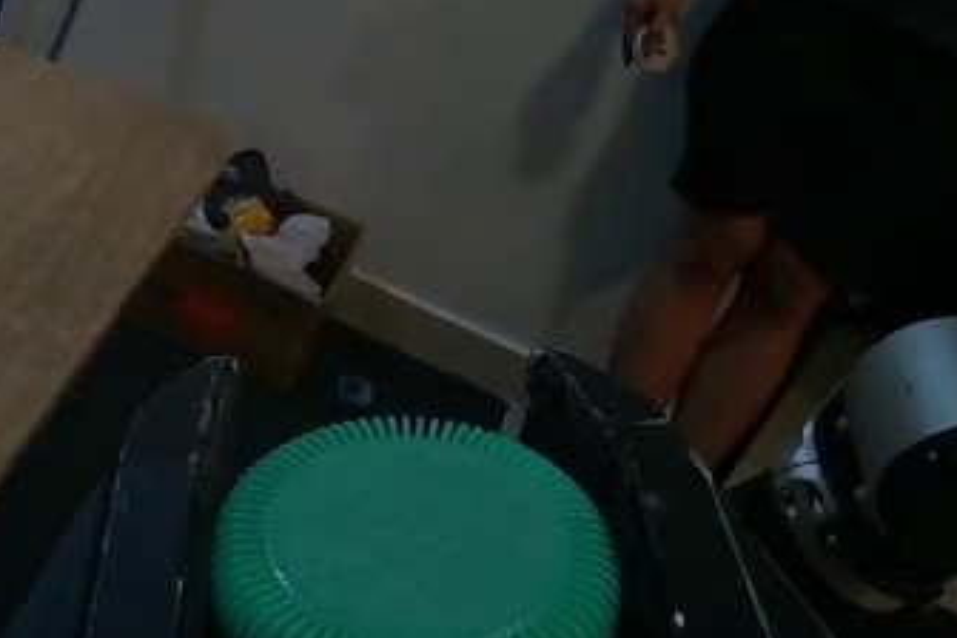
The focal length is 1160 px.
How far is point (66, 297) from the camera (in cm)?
43.9
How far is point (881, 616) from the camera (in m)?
0.39
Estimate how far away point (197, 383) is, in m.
0.10
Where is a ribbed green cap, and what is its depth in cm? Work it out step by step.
Position in the image: (411, 571)
Edges: (220, 632), (610, 632)
Size in pixels = 610 - 220 = 390 px
True size ≈ 2.5 cm
Distance = focal length × true size / size in pixels = 1160 × 2.5 / 390 = 7.4 cm
